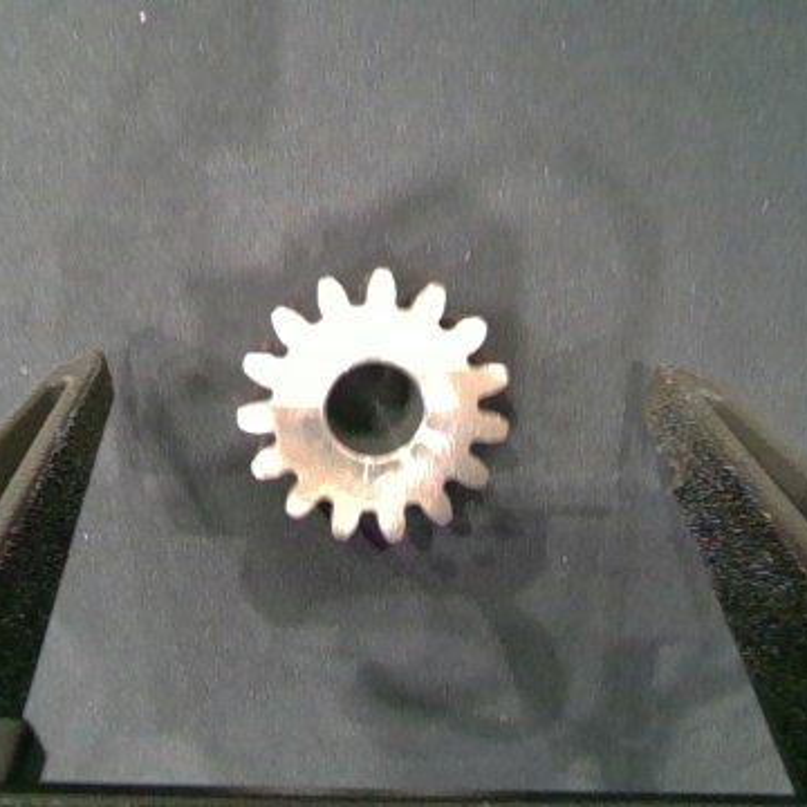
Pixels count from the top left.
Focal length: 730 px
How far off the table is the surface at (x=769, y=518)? Its height is 0.054 metres.
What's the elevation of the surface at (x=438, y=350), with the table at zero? It's 0.025 metres up.
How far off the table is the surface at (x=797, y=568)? It's 0.060 metres up.
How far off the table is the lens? It's 0.138 metres up.
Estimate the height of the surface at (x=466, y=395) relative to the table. Its height is 0.025 metres.
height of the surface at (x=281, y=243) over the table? It's 0.000 metres up.
